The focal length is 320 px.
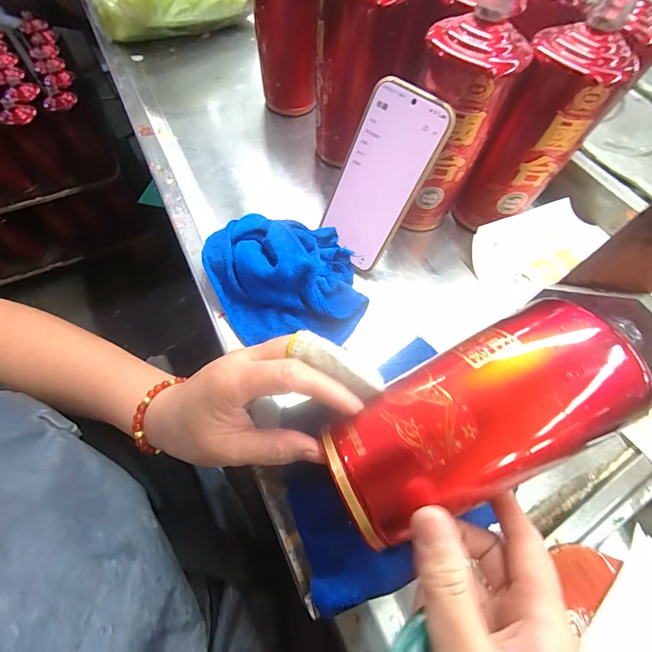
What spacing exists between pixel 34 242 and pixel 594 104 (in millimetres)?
1286

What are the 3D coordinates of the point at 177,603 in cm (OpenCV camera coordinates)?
(-9.2, 17.2, 20.1)

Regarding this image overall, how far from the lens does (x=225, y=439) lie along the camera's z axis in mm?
198

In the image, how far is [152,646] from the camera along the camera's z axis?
179 mm

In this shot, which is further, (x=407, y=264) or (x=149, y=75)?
(x=149, y=75)

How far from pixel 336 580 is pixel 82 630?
12.8 cm

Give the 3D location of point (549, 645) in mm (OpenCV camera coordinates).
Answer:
(89, 127, 129)

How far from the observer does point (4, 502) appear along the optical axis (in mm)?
160

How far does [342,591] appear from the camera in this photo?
0.180 m

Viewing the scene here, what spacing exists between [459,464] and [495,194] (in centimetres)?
28.7

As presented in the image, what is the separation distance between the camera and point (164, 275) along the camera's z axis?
1.127 m

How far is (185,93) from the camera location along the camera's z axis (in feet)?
1.705

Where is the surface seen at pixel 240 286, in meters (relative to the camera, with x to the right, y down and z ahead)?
(-0.080, -0.037, 0.305)

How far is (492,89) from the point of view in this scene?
239 mm

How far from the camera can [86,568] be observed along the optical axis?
170 mm

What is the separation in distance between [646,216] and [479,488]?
0.574 feet

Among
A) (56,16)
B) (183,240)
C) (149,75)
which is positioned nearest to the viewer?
(183,240)

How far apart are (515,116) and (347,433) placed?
0.310 meters

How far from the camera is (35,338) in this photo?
26.1cm

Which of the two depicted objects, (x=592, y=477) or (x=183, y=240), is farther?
(x=183, y=240)

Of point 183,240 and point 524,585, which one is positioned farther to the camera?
point 183,240

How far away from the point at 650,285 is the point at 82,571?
0.351 metres

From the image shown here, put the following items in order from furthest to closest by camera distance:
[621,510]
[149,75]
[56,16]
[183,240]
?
[56,16] > [149,75] > [183,240] > [621,510]
